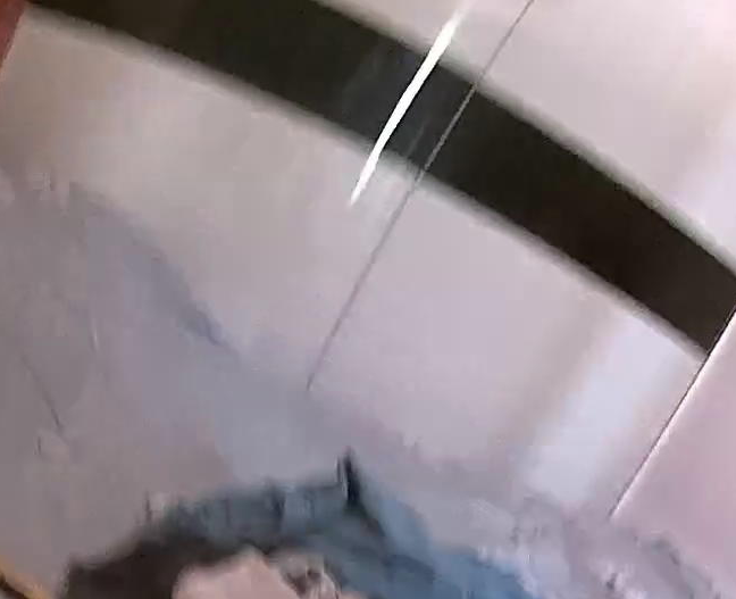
what is distance of the surface at (366, 176) to the camera
Use feet. Leave out the unit.

5.4

How far does the surface at (530, 305) lie from the point of view of this shot? Use feet. Leave out the unit.

5.9

Tell me the distance from the viewpoint to the surface at (286, 435). Use feet. Leave out the unit.

3.7

